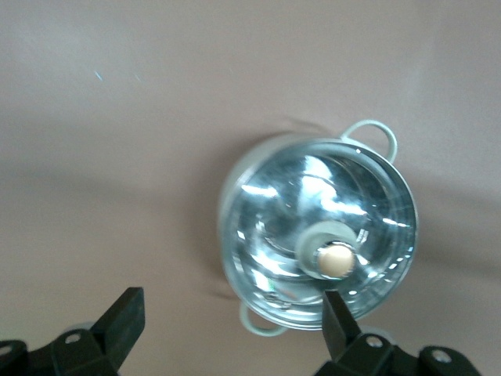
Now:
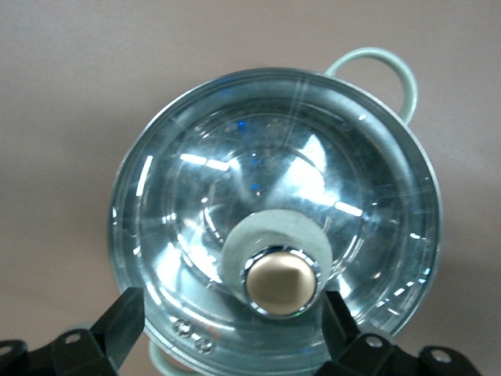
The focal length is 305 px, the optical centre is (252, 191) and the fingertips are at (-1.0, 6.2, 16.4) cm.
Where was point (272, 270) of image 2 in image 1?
[332, 255]
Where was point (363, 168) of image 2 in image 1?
[365, 186]
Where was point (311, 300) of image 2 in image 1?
[354, 268]
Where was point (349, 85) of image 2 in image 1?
[357, 145]
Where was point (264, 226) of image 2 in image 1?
[319, 231]
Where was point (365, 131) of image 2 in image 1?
[366, 167]
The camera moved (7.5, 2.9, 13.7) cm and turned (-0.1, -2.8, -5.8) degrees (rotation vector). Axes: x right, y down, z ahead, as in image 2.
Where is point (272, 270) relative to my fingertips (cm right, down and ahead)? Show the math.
Match in image 1: (332, 255)
Lens distortion: small
Corrected for the turn = (332, 255) rotated by (0.1, 2.8, 5.8) degrees = (341, 264)
Parallax in x = 341 - 272 = 69 px
Pixels from centre = 341 - 252 = 89 px
Depth = (focal length * move right - pixels from centre * move ahead) / parallax = (305 * 7.5 - 89 * 13.7) / 69 = (2287.5 - 1219.3) / 69 = 1068.2 / 69 = 15.5 cm
Right of the camera = (x - centre x) * depth / focal length = (272 - 252) * 15.5 / 305 = 1.0 cm
Down from the camera = (y - centre y) * depth / focal length = (270 - 191) * 15.5 / 305 = 4.0 cm
From the fingertips = (right, down, depth) - fingertips = (1.0, 4.0, 15.5) - (-1.0, 6.2, 16.4) = (2.0, -2.2, -0.9) cm
Between the fingers? no
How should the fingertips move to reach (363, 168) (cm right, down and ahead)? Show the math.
Match in image 1: (365, 186)
Lens distortion: small
Corrected for the turn = (365, 186) rotated by (0.1, 2.8, 5.8) degrees = (382, 198)
Parallax in y = 198 - 168 = 30 px
Pixels from centre = 198 - 191 = 7 px
Depth = (focal length * move down - pixels from centre * move ahead) / parallax = (305 * 2.9 - 7 * 13.7) / 30 = (884.5 - 95.9) / 30 = 788.6 / 30 = 26.3 cm
Right of the camera = (x - centre x) * depth / focal length = (363 - 252) * 26.3 / 305 = 9.6 cm
Down from the camera = (y - centre y) * depth / focal length = (168 - 191) * 26.3 / 305 = -2.0 cm
From the fingertips = (right, down, depth) - fingertips = (9.6, -2.0, 26.3) - (-1.0, 6.2, 16.4) = (10.6, -8.2, 9.9) cm
Between the fingers? no
